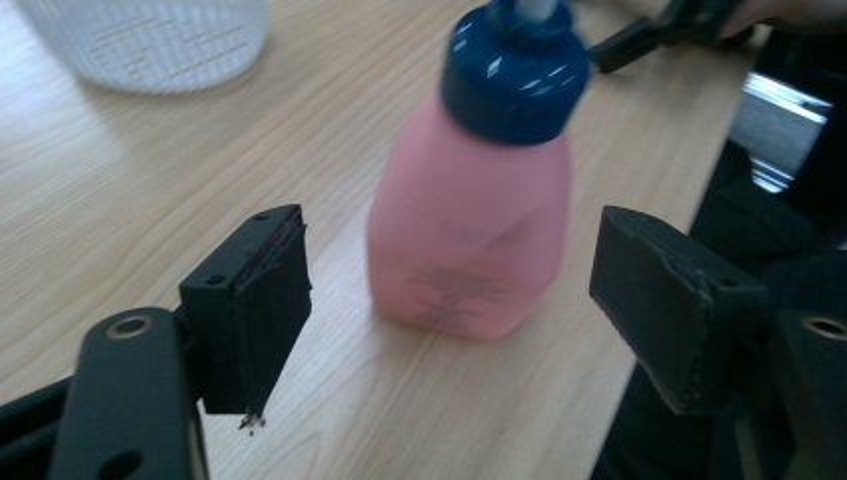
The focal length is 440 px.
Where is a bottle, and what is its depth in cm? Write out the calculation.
Location: (468, 209)
Edge pixels: (392, 151), (568, 176)
Apparent size = √((568 - 392)² + (176 - 151)²) = 178 px
Physical size ≈ 5.5 cm
Depth = focal length × physical size / apparent size = 440 × 5.5 / 178 = 13.6 cm
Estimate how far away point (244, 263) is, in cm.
7.8
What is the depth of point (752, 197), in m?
0.318
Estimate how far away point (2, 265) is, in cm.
19.7
